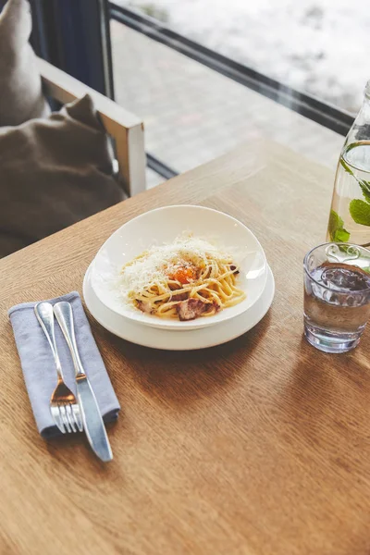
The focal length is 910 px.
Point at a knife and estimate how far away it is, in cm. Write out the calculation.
Location: (83, 388)
Edges: (59, 302), (105, 462)
Apparent size = √((105 − 59)² + (462 − 302)²) = 166 px
Real size ≈ 17.8 cm
Depth = focal length × real size ÷ apparent size = 910 × 17.8 ÷ 166 = 97.6 cm
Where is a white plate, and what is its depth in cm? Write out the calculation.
Location: (178, 337)
Edges: (100, 322), (263, 316)
Apparent size = √((263 − 100)² + (322 − 316)²) = 163 px
Real size ≈ 18.9 cm
Depth = focal length × real size ÷ apparent size = 910 × 18.9 ÷ 163 = 105.5 cm
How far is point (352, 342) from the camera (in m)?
1.05
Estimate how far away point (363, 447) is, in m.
0.96
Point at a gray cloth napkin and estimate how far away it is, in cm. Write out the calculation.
Location: (45, 362)
Edges: (27, 302), (104, 421)
Apparent size = √((104 − 27)² + (421 − 302)²) = 142 px
Real size ≈ 16.0 cm
Depth = focal length × real size ÷ apparent size = 910 × 16.0 ÷ 142 = 102.5 cm
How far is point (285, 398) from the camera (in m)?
1.00
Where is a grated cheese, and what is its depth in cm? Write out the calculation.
Location: (166, 263)
Edges: (119, 280), (214, 245)
Apparent size = √((214 − 119)² + (280 − 245)²) = 101 px
Real size ≈ 12.2 cm
Depth = focal length × real size ÷ apparent size = 910 × 12.2 ÷ 101 = 109.9 cm
